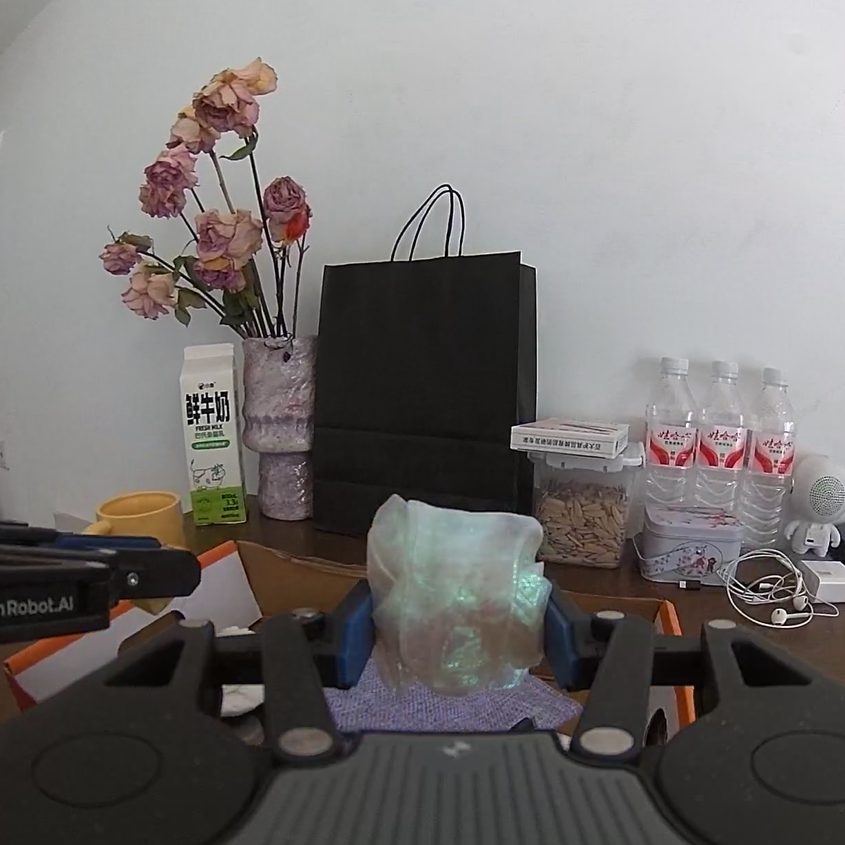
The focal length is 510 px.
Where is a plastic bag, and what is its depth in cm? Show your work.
Position in the image: (458, 583)
Edge pixels: (371, 588), (543, 611)
Apparent span = sqrt((543 - 371)**2 + (611 - 588)**2) = 174 px
True span ~ 4.3 cm
Depth = focal length * true span / apparent span = 510 * 4.3 / 174 = 12.6 cm
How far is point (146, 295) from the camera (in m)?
0.508
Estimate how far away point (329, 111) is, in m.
0.617
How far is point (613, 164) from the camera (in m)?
0.525
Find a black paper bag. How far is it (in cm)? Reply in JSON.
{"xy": [428, 347], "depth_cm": 53.8}
